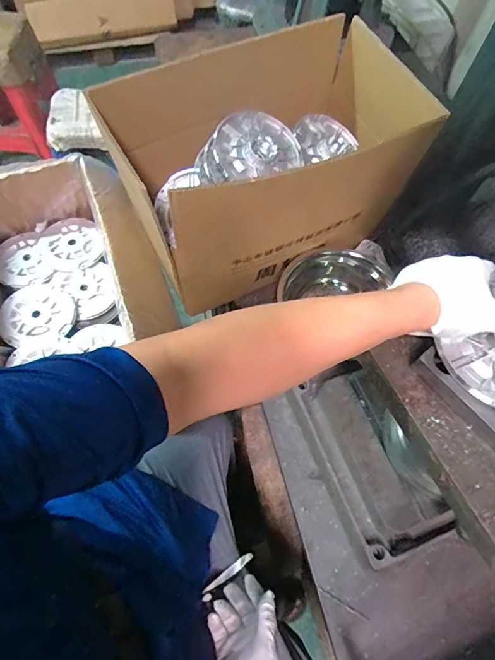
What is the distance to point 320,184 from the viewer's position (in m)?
0.582

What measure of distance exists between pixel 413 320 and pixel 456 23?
1.401 m

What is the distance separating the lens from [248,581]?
556 millimetres

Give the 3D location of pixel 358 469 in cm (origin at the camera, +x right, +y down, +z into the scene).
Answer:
(16.6, 20.9, 59.9)

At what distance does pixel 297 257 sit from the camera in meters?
0.770

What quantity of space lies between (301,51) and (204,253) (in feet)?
1.289

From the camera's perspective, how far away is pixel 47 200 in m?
0.819

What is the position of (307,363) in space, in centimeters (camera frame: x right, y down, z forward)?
(5.2, 2.9, 34.8)

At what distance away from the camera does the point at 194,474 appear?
631 mm

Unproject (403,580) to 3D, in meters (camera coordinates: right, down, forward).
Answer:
(0.231, 0.371, 0.594)

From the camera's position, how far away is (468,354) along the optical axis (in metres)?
0.385

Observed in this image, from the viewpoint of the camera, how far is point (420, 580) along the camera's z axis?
0.596m

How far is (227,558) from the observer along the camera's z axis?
588 millimetres

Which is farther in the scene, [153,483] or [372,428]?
[372,428]

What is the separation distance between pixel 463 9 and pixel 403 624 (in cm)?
160.3

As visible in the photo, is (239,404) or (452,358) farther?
(452,358)

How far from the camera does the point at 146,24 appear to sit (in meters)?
2.010

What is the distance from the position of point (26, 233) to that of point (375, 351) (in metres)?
0.767

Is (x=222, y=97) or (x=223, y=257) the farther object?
(x=222, y=97)

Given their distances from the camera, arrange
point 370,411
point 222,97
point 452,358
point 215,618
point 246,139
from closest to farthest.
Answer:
point 452,358 → point 215,618 → point 246,139 → point 370,411 → point 222,97

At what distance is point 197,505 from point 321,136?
23.90 inches

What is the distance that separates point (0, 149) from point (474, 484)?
1973 mm

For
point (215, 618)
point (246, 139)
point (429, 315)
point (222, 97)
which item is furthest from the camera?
point (222, 97)
